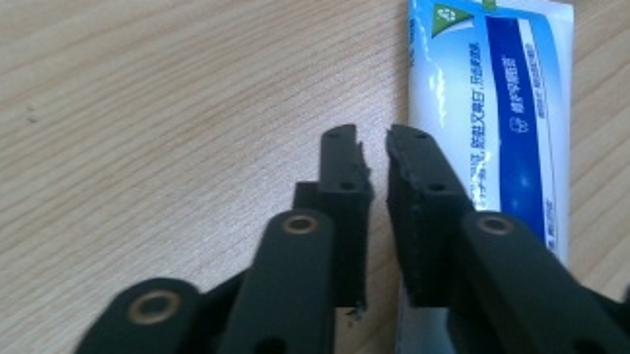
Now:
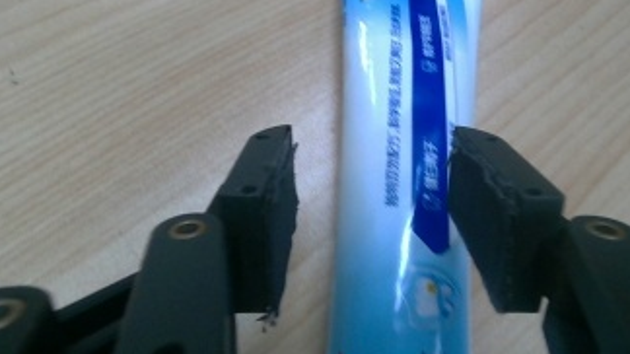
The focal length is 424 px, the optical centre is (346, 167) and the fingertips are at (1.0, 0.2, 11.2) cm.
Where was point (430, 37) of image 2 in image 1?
[518, 87]
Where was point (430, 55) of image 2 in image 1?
[519, 110]
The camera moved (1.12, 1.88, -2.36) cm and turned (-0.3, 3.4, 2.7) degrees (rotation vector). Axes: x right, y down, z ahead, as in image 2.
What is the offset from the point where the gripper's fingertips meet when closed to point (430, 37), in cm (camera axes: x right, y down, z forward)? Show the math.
Match in image 1: (518, 87)
Lens distortion: small
Corrected for the turn = (518, 87) rotated by (0.3, -3.4, -2.7) degrees = (486, 79)
Parallax in x = 486 - 430 = 56 px
Pixels from centre = 486 - 346 = 140 px
Depth = (focal length * move right - pixels from centre * move ahead) / parallax = (424 * 1.12 - 140 * (-2.36)) / 56 = (474.88 - (-330.4)) / 56 = 805.28 / 56 = 14.4 cm
Right of the camera = (x - centre x) * depth / focal length = (430 - 346) * 14.4 / 424 = 2.9 cm
Down from the camera = (y - centre y) * depth / focal length = (37 - 167) * 14.4 / 424 = -4.4 cm
Offset = (right, down, depth) - fingertips = (2.9, -4.4, 14.4) - (1.0, 0.2, 11.2) = (1.9, -4.6, 3.2) cm
Between the fingers? no
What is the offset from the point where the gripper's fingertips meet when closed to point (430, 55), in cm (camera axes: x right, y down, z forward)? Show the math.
Match in image 1: (519, 110)
Lens distortion: small
Corrected for the turn = (519, 110) rotated by (0.3, -3.4, -2.7) degrees = (488, 102)
Parallax in x = 488 - 430 = 58 px
Pixels from centre = 488 - 346 = 142 px
Depth = (focal length * move right - pixels from centre * move ahead) / parallax = (424 * 1.12 - 142 * (-2.36)) / 58 = (474.88 - (-335.12)) / 58 = 810 / 58 = 14.0 cm
Right of the camera = (x - centre x) * depth / focal length = (430 - 346) * 14.0 / 424 = 2.8 cm
Down from the camera = (y - centre y) * depth / focal length = (55 - 167) * 14.0 / 424 = -3.7 cm
Offset = (right, down, depth) - fingertips = (2.8, -3.7, 14.0) - (1.0, 0.2, 11.2) = (1.8, -3.9, 2.8) cm
Between the fingers? no
